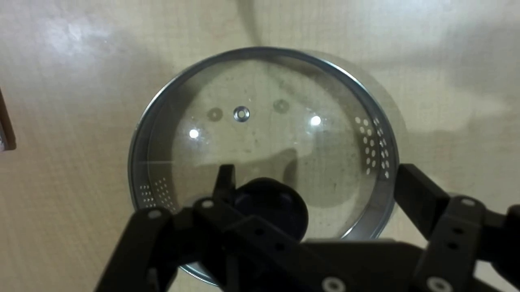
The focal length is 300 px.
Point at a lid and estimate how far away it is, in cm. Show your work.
Pixel: (260, 138)
Opposite edges: (142, 116), (399, 161)
Apparent span = √((399 - 142)² + (161 - 116)²) = 261 px
Actual span ≈ 20.5 cm
Distance from the camera = focal length × actual span / apparent span = 300 × 20.5 / 261 = 23.6 cm
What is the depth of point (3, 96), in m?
0.240
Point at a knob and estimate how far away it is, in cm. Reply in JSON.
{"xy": [276, 202], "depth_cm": 18.0}
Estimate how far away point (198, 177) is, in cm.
26.0
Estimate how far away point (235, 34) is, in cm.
22.4
